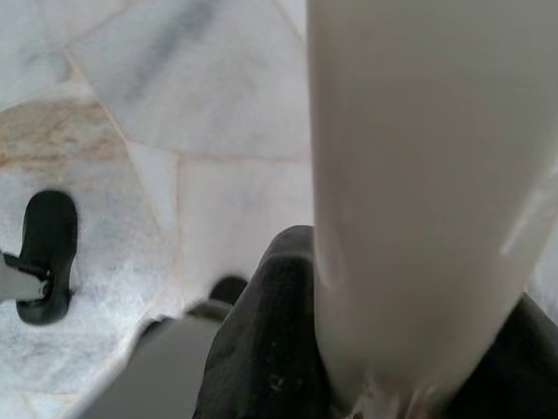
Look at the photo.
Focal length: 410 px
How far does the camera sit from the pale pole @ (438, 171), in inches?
2.5
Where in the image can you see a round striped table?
Not in the image
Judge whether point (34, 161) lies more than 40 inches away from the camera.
No
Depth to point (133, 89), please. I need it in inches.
24.5
